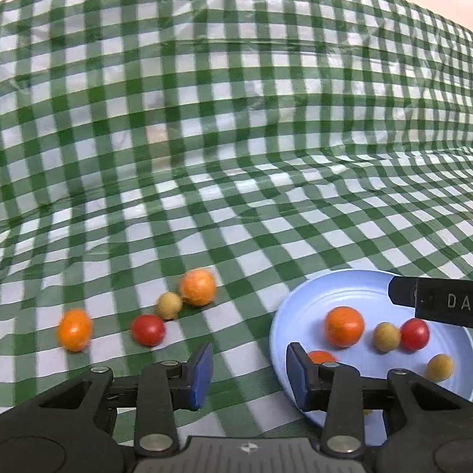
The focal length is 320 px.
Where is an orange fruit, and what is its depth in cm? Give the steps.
Location: (344, 326)
Opposite edges: (323, 326), (364, 326)
Apparent size = 364 - 323 = 41 px
True size ≈ 3.8 cm
Distance from the camera = focal length · true size / apparent size = 320 · 3.8 / 41 = 29.7 cm
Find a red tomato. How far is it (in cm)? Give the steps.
Location: (147, 327)
Opposite edges: (147, 314), (147, 346)
Apparent size = 346 - 314 = 32 px
True size ≈ 3.0 cm
Distance from the camera = focal length · true size / apparent size = 320 · 3.0 / 32 = 30.0 cm
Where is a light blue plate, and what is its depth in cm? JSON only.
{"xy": [361, 289], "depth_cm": 33.7}
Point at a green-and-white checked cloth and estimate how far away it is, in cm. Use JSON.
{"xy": [125, 138], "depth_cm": 47.3}
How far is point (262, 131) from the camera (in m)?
0.566
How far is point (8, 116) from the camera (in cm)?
35.5
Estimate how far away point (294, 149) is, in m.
0.612
